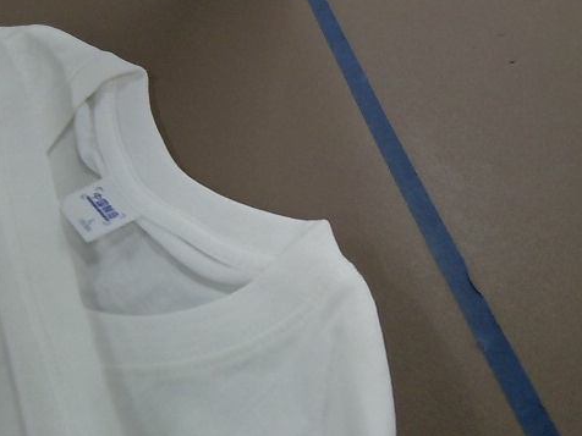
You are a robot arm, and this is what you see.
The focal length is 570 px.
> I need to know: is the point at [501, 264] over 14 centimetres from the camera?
yep
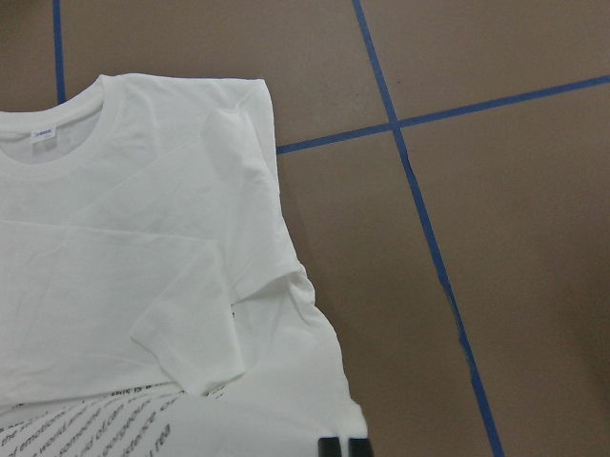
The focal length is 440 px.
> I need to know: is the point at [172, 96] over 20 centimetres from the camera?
yep
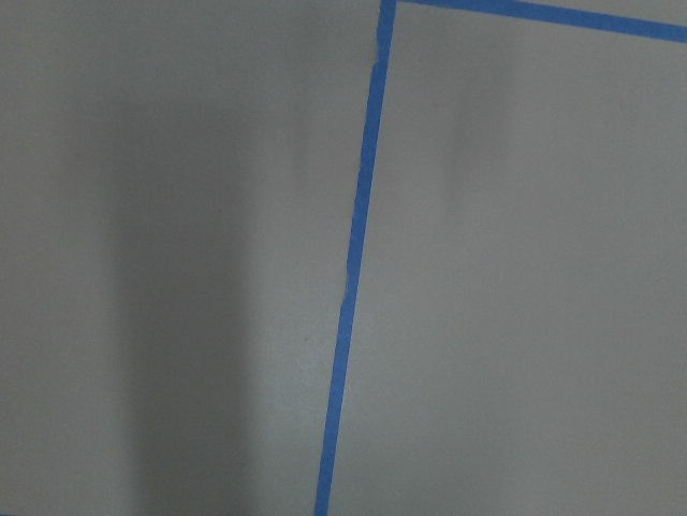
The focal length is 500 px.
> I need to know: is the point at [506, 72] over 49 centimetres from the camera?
nope
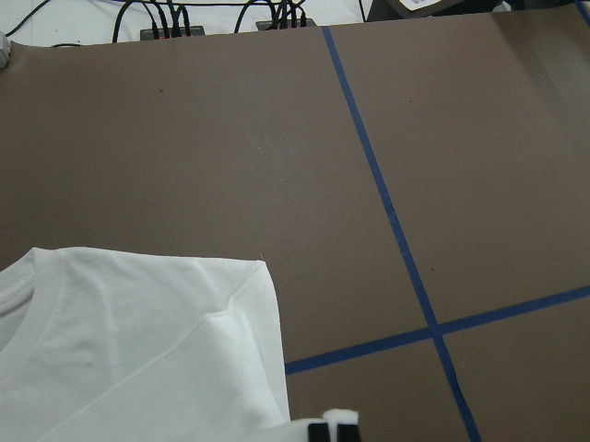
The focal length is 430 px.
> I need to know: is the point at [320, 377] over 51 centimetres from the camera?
nope
